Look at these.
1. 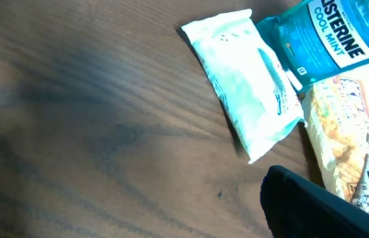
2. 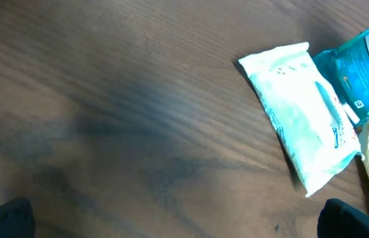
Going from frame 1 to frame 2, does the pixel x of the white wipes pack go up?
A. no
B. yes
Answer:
B.
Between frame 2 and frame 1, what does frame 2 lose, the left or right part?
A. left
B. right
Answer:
B.
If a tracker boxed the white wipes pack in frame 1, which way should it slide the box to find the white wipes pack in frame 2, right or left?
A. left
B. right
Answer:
B.
